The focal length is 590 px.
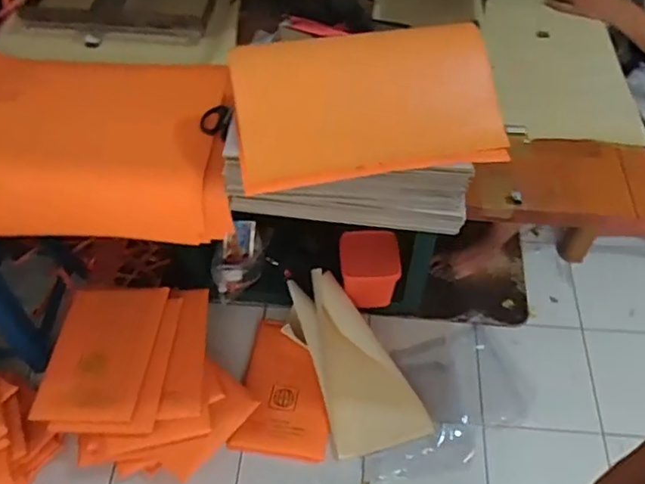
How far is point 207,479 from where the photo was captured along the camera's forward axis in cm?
146.3

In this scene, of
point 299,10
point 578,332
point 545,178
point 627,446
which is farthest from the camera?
point 578,332

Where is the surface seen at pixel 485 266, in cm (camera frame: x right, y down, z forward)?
(49.7, 7.5, 181.4)

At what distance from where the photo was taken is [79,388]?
1353 mm

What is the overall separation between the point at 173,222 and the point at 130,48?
438mm

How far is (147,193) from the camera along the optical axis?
95.3 centimetres

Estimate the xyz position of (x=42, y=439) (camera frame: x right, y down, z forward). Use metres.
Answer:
(-0.677, 0.479, 1.457)

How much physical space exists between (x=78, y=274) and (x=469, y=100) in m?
1.344

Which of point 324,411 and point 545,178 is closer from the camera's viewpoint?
point 545,178

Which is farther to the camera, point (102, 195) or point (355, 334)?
point (355, 334)

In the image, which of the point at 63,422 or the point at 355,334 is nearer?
the point at 63,422

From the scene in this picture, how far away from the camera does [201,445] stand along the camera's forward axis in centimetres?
137.8

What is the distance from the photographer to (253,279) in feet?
5.556

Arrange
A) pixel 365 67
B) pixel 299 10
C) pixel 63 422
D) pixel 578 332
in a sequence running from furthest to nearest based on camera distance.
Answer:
pixel 578 332 → pixel 63 422 → pixel 299 10 → pixel 365 67

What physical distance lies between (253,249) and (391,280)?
414 mm

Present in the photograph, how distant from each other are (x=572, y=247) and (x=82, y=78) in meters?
1.519

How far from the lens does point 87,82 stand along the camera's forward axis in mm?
1072

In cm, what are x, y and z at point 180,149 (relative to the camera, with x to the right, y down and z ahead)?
(-23.1, -15.1, 97.0)

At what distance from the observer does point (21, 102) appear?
1052 mm

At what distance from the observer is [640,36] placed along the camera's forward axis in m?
1.317

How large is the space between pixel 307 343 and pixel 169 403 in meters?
0.401

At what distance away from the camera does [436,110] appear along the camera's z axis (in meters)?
0.847

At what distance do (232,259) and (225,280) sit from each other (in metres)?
0.064
